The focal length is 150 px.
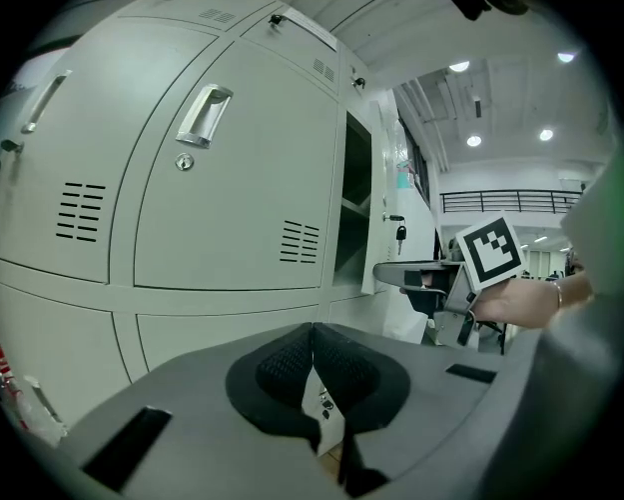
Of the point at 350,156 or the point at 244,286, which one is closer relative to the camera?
the point at 244,286

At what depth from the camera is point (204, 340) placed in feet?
0.486

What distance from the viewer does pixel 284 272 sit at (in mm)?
219

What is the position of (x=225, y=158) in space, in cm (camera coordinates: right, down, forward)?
(-10.7, -11.4, 15.5)

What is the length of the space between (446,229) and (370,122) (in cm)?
639.9

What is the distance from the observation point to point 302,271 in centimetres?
23.8

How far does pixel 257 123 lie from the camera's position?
174 mm

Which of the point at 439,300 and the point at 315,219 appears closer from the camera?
the point at 439,300

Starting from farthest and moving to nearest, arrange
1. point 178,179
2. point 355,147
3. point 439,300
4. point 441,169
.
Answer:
point 441,169
point 355,147
point 439,300
point 178,179

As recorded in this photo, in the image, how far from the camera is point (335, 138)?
0.902 feet

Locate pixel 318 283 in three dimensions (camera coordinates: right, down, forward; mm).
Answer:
(12, 59, 263)

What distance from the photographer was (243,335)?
0.594 feet

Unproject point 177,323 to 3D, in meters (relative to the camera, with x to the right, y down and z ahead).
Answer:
(-0.156, 0.085, 0.130)

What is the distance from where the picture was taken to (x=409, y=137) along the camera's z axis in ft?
11.093

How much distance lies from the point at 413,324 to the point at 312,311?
496mm

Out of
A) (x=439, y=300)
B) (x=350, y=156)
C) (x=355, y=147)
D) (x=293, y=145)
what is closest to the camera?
(x=439, y=300)

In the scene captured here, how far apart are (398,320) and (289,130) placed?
60.4 cm

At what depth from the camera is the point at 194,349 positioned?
0.456 ft

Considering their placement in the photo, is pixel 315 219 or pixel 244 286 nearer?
pixel 244 286

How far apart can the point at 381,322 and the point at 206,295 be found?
1.662ft

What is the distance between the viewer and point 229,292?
6.70 inches

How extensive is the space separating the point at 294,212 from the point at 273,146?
0.105m

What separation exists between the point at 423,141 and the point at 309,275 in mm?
6031
